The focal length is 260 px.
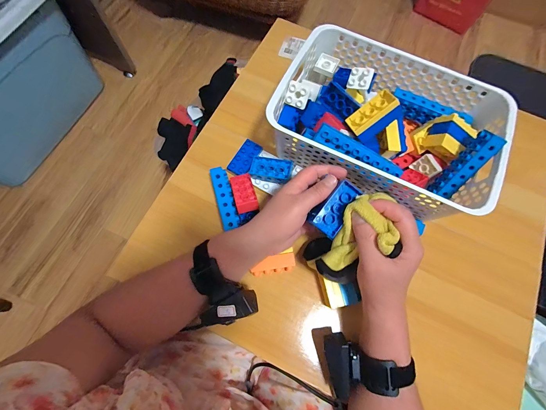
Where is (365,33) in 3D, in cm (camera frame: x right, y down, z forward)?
(45.8, -85.2, 129.0)

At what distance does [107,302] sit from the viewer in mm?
307

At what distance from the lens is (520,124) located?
520mm

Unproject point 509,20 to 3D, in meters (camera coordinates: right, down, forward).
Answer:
(1.146, -0.893, 1.258)

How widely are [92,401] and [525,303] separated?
0.578m

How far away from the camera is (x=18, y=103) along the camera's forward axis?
0.773 m

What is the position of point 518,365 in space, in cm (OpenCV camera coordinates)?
(35.4, 23.1, 37.4)

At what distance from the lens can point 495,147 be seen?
344mm

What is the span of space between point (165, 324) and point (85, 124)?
1000 millimetres

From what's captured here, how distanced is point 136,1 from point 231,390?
1636 mm

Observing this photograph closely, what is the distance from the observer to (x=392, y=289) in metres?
0.284

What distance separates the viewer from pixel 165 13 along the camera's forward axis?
1230mm

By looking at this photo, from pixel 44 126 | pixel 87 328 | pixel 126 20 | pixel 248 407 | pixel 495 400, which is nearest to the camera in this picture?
pixel 87 328

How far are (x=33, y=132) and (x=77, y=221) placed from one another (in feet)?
1.066

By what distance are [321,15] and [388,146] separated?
1244 millimetres

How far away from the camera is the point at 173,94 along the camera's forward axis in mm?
1081

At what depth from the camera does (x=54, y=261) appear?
848mm

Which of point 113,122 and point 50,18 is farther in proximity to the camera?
point 113,122

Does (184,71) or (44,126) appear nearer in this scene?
(44,126)

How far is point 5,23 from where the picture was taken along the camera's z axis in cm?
65.7

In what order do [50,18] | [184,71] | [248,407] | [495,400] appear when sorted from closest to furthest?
1. [248,407]
2. [495,400]
3. [50,18]
4. [184,71]

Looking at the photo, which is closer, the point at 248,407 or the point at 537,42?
the point at 248,407

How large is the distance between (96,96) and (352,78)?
107.8 centimetres
